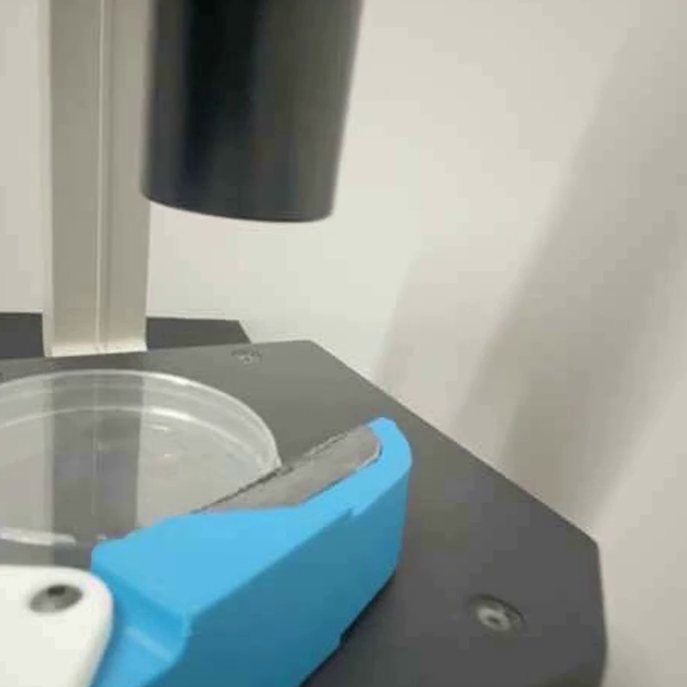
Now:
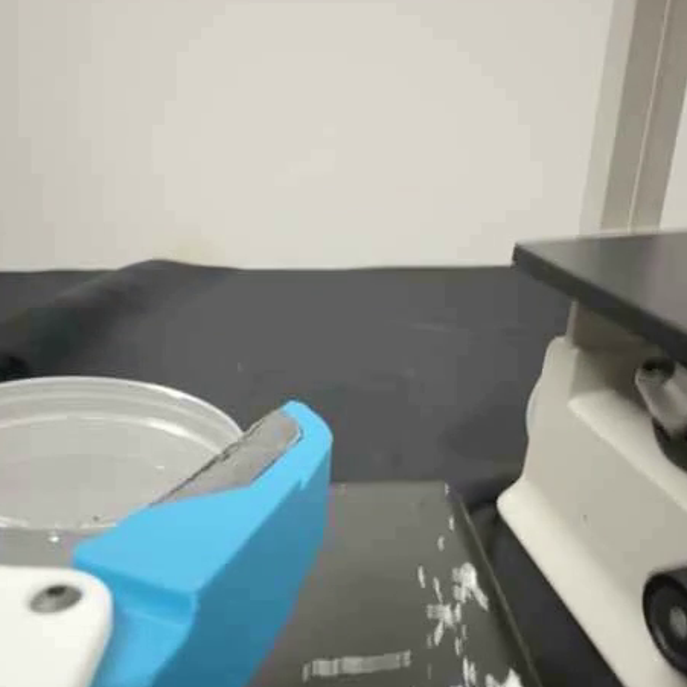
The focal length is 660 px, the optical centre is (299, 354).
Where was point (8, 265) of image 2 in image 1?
out of view
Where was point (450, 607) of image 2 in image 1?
out of view
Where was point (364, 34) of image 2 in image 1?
out of view
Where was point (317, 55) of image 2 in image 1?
out of view
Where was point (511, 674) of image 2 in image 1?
out of view
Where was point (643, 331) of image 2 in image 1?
out of view
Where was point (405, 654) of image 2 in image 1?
out of view
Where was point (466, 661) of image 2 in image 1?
out of view
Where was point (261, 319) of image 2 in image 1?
out of view
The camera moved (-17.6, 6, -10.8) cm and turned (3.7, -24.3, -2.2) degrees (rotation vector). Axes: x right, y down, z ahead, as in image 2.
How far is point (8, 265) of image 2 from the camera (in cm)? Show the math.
Same point in image 1: out of view, so can't triangulate
Depth by eye: about 105.4 cm
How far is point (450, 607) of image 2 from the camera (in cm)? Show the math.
Same point in image 1: out of view, so can't triangulate
Depth by eye: about 20.5 cm
